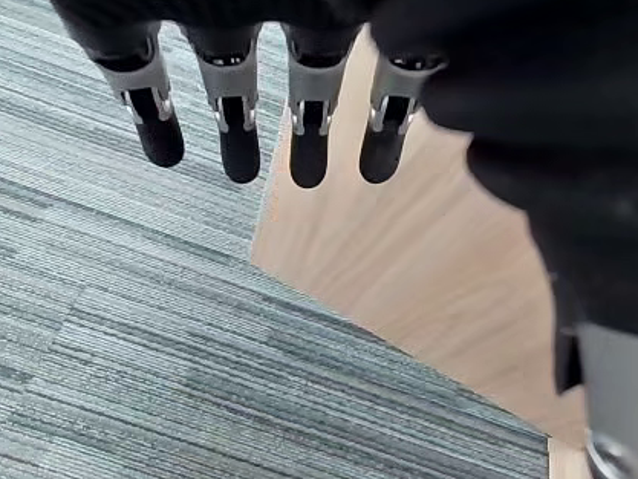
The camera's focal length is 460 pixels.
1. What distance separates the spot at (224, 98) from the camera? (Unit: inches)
5.7 inches.
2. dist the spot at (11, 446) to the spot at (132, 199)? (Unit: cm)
32.3 centimeters.
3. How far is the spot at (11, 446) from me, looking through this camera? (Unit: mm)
438 millimeters.
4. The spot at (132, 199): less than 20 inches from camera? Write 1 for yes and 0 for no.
0
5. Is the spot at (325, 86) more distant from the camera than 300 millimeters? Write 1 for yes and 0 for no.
0
